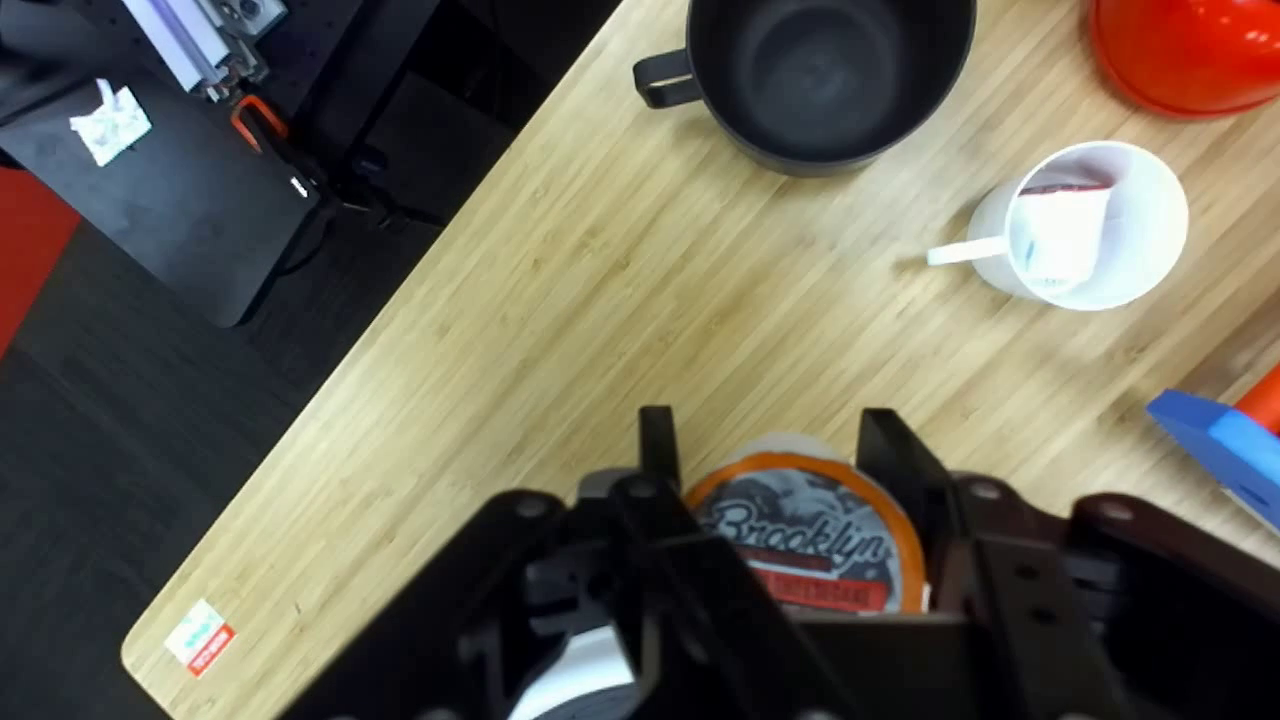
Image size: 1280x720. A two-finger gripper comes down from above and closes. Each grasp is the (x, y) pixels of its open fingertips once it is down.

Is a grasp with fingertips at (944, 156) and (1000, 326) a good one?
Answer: No

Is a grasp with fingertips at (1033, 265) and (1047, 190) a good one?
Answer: No

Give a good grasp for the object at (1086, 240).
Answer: [[1015, 155], [1058, 319]]

